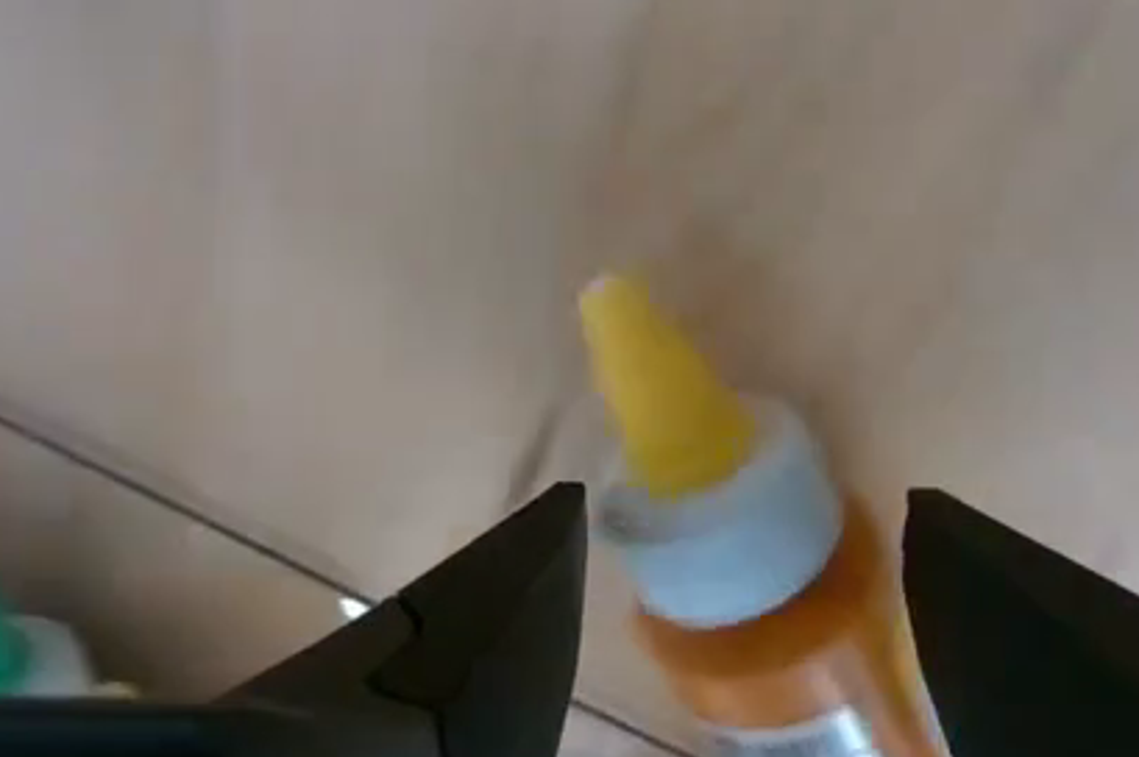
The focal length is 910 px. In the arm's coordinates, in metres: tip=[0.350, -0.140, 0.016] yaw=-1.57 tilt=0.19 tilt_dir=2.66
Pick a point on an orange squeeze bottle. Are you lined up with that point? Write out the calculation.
Orange squeeze bottle: pixel (789, 666)
Going straight down, the gripper lands at: (740, 525)
Gap right in the picture ≈ 0.007 m
Gap up in the picture ≈ -0.017 m
Picture right, in the arm's axes = (cos(yaw), sin(yaw)) = (cos(-1.57), sin(-1.57)) = (0.001, -1.000)
Picture up, in the arm's axes = (-sin(yaw), cos(yaw)) = (1.000, 0.001)
Move = gap right · picture right + gap up · picture up = 0.007 · (0.001, -1.000) + (-0.017) · (1.000, 0.001) = (-0.017, -0.007) m
New position = tip + move = (0.350, -0.140) + (-0.017, -0.007) = (0.333, -0.147) m
Distance to move = √((-0.017)² + (-0.007)²) = 0.018 m
Lined up (within 0.02 m)? 0.018 < 0.02, so yes
